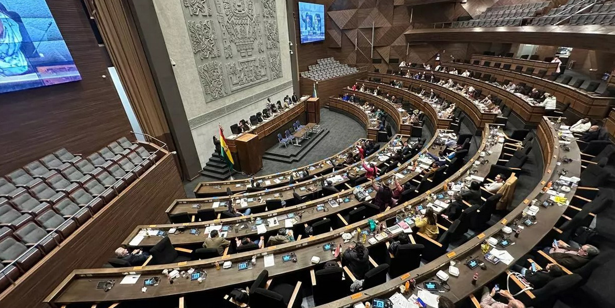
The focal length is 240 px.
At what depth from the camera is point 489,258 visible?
3928 millimetres

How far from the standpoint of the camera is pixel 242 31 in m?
11.4

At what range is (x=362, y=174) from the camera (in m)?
7.52

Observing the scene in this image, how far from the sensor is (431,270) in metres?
3.77

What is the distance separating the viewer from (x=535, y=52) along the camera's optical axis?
1459cm

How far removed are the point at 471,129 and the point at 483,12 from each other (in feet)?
37.4

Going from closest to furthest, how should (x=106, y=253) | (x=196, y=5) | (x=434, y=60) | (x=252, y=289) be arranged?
(x=252, y=289), (x=106, y=253), (x=196, y=5), (x=434, y=60)

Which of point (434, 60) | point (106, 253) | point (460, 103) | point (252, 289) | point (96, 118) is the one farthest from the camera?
point (434, 60)

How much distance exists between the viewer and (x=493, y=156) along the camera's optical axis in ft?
23.2

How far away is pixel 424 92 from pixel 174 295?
47.7 ft

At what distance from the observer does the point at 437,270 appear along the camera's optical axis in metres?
3.81

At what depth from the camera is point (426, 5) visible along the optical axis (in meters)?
17.7

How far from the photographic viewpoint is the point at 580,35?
876 cm

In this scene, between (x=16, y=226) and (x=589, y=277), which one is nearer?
(x=589, y=277)

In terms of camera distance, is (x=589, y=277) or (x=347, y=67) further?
(x=347, y=67)

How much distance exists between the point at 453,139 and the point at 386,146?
2316mm

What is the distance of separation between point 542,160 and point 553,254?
4542 mm

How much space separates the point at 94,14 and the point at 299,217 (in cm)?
795

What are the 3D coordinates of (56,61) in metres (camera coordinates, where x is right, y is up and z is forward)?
(-6.20, 2.28, 6.02)

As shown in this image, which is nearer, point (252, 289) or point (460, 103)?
point (252, 289)

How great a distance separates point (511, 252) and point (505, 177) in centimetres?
305

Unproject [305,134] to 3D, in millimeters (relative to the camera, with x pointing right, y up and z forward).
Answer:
(-109, 1002, 12242)

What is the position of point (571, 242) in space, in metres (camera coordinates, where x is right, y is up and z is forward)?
(5.00, -1.68, 4.61)
